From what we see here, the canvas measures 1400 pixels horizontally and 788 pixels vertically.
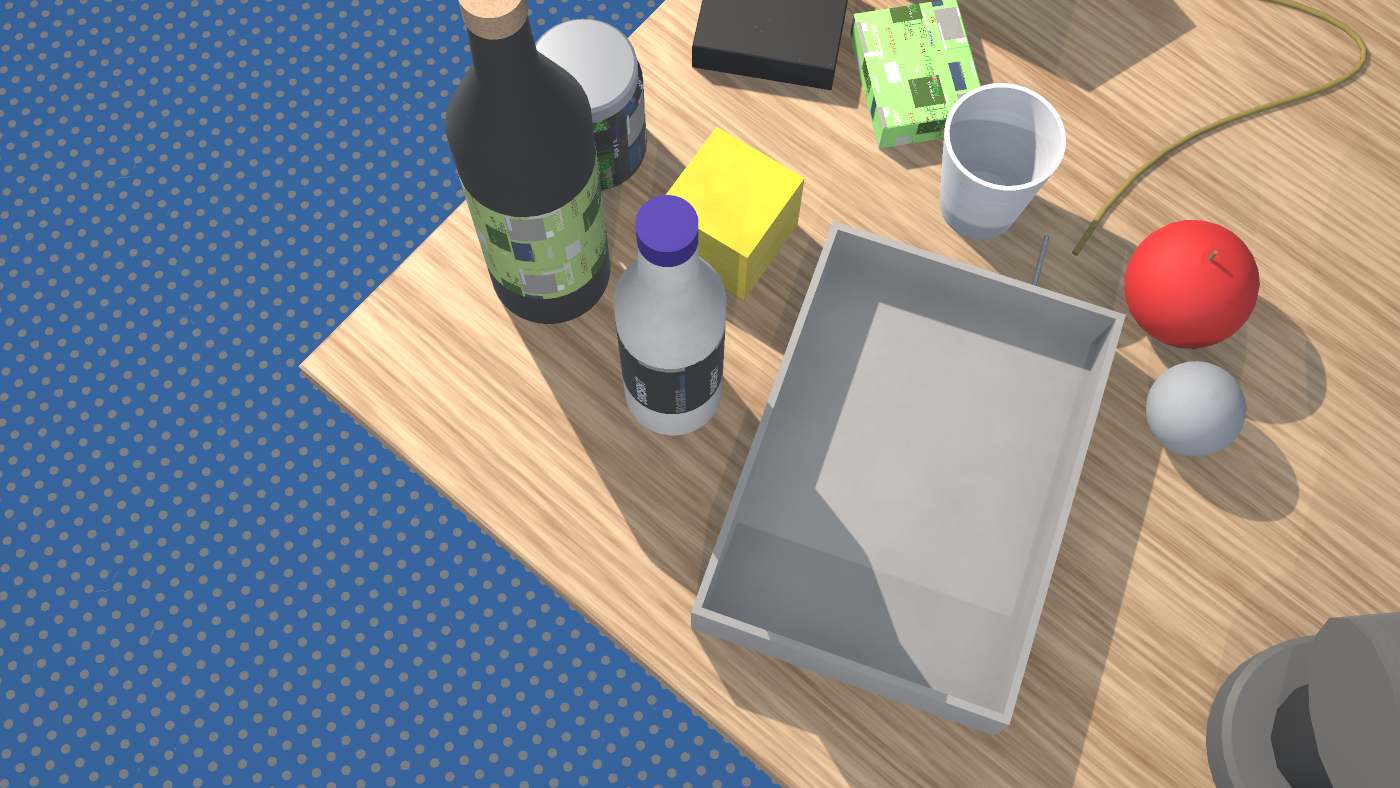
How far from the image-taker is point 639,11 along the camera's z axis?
1.991 meters

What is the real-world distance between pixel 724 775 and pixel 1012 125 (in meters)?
0.952

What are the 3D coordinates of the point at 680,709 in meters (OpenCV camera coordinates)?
(-0.022, 0.353, 1.686)

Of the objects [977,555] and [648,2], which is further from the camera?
[648,2]

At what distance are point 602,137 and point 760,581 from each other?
11.08 inches

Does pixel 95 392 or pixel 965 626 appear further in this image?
pixel 95 392

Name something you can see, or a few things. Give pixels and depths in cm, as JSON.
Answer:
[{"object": "bottle", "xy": [528, 168], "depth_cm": 76.2}, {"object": "ball", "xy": [1196, 409], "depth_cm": 87.0}]

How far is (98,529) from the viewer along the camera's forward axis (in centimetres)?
175.2

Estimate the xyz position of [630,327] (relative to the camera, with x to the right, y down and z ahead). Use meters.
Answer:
(-0.036, -0.035, 0.787)

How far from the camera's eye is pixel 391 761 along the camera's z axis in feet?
5.463

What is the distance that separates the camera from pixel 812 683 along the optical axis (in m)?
0.870

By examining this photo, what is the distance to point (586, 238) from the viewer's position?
0.860 metres

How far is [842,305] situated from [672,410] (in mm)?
142

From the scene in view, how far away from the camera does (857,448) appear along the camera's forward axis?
91.4 centimetres

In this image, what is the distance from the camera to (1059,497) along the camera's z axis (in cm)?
88.3

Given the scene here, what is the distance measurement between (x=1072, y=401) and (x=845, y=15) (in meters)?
0.307

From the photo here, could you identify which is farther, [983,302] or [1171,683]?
[983,302]

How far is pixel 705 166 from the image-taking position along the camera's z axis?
910mm
